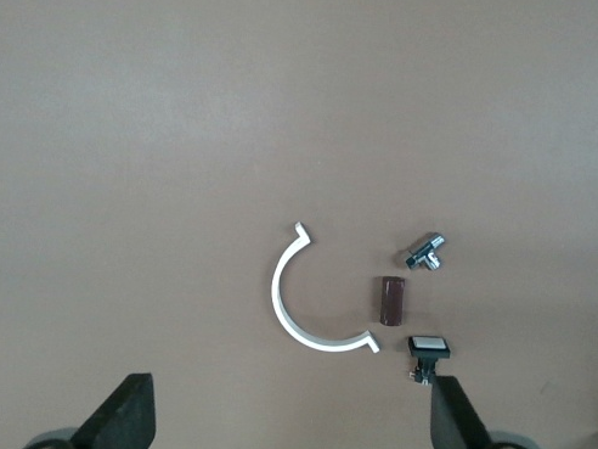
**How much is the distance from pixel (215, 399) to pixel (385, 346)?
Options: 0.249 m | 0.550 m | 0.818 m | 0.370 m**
0.249 m

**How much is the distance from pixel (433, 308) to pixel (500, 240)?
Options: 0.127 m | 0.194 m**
0.127 m

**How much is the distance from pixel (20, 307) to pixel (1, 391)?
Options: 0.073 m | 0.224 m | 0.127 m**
0.127 m

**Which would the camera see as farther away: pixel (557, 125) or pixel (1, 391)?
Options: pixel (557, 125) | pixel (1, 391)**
pixel (1, 391)

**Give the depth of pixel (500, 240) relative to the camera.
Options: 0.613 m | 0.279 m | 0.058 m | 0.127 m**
0.613 m

